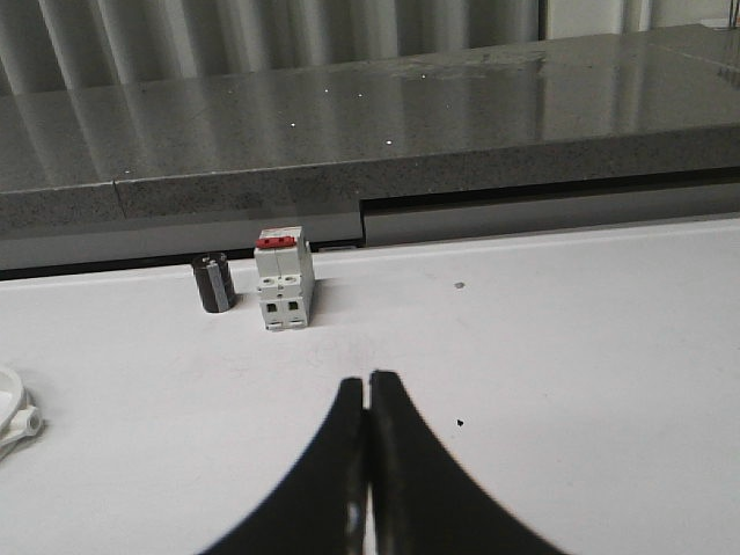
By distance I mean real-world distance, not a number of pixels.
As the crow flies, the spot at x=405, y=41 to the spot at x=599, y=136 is 630 millimeters.
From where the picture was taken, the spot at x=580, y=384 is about 379 millimeters away.
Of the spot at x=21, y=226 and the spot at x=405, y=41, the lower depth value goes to the spot at x=21, y=226.
